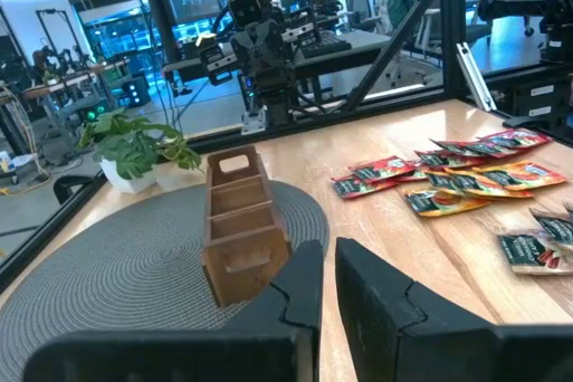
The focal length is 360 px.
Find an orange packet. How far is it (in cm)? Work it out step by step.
Location: (435, 203)
Edge pixels: (409, 202), (489, 202)
Size in the image = 489 - 409 = 80 px
Physical size: about 7.7 cm
Distance from the camera = focal length * physical size / size in the image = 360 * 7.7 / 80 = 34.6 cm
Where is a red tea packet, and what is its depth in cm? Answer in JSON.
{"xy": [522, 137], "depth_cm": 46.1}
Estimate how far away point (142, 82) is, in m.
4.080
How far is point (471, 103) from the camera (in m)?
0.680
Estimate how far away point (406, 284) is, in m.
0.074
